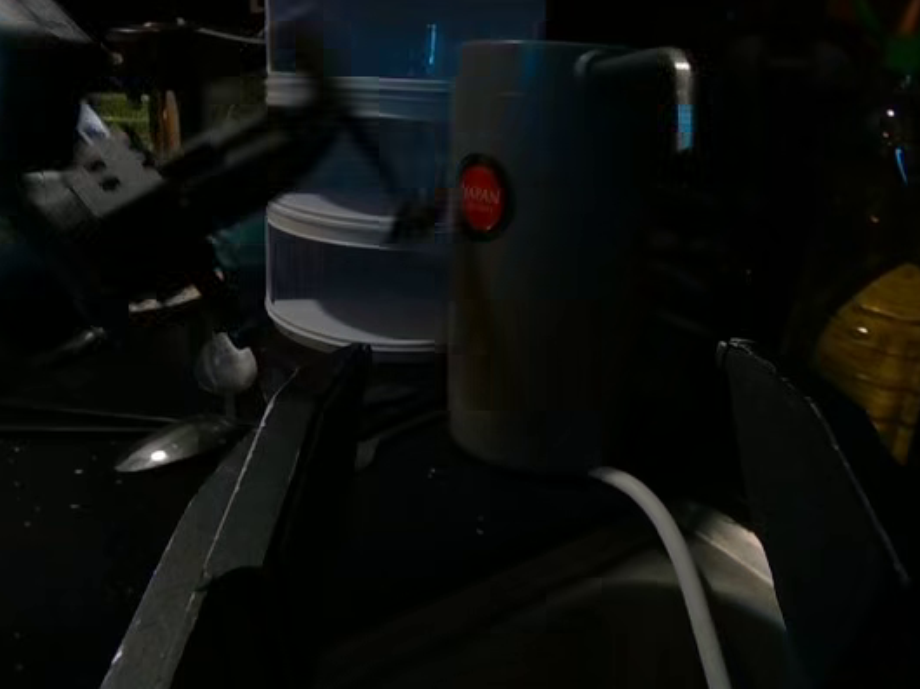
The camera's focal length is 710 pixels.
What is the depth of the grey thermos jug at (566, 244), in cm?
38.5
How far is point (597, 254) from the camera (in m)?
0.371
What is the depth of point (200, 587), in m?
0.064
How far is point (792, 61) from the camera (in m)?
0.430
